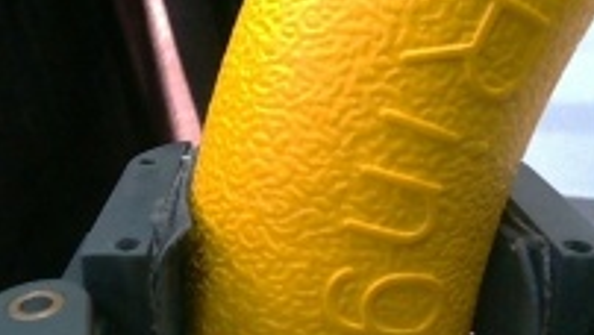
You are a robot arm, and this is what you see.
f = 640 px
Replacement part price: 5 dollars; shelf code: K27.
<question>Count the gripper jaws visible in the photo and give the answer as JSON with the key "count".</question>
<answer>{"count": 2}</answer>
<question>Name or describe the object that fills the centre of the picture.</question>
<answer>a curved yellow tube-like object with raised letters</answer>
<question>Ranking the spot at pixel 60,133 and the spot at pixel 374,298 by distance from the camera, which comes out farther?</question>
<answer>the spot at pixel 60,133</answer>
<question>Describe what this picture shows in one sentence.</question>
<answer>A thick, curved yellow object with a wrinkled texture and raised lettering sits between the dark grey jaws of a gripper.</answer>
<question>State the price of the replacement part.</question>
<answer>5 dollars</answer>
